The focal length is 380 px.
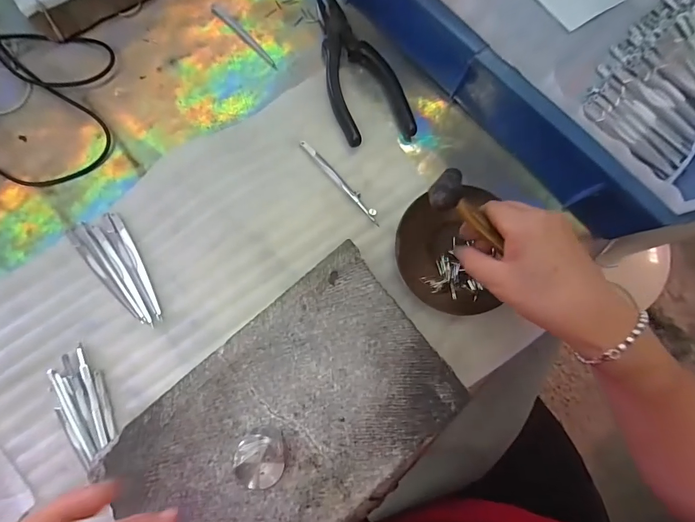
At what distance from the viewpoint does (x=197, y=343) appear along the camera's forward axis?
0.323 metres

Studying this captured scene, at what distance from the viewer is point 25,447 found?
302mm

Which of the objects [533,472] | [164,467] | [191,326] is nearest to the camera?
[164,467]

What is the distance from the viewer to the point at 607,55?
408 millimetres

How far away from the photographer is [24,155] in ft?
1.135

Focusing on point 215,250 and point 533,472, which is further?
point 533,472

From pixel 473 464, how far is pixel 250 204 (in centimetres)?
35.2

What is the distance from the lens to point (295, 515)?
0.844 feet

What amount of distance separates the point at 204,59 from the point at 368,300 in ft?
0.958

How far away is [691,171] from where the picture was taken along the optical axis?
14.20 inches

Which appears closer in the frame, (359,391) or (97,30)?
(359,391)

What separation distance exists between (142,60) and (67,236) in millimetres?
186

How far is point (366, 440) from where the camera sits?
270 millimetres

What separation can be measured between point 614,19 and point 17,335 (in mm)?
658

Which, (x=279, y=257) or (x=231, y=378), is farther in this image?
(x=279, y=257)

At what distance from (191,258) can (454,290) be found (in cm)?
23.8

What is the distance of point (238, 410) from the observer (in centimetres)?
26.6

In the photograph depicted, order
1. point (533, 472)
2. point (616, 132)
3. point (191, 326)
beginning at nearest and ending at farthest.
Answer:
point (191, 326), point (616, 132), point (533, 472)

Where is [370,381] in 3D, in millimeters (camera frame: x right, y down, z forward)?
(17, 90, 277)

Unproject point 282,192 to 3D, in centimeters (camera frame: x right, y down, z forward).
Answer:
(-6.1, -6.3, 35.0)

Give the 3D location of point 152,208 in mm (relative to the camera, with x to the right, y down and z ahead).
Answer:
(-178, -48, 336)

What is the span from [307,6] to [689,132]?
39.4cm

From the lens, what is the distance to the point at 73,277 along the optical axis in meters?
0.327
